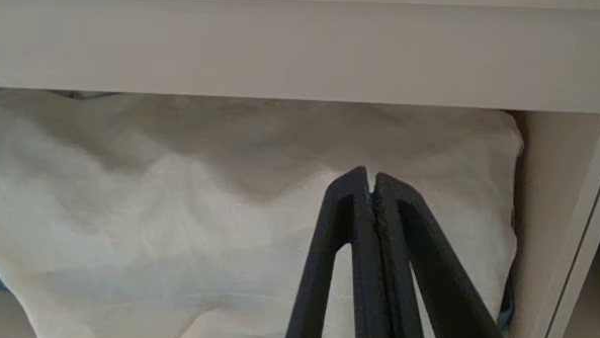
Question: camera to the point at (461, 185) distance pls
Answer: About 774mm

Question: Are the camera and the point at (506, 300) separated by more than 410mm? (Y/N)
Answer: Y

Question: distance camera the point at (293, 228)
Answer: About 772mm

